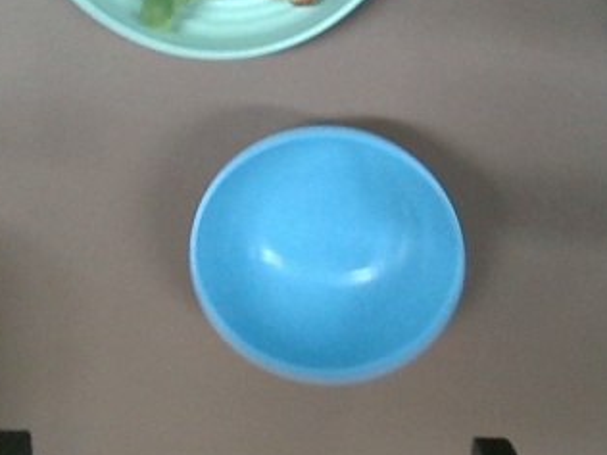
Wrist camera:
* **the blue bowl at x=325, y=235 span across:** 137 millimetres
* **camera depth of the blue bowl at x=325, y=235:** 410 millimetres
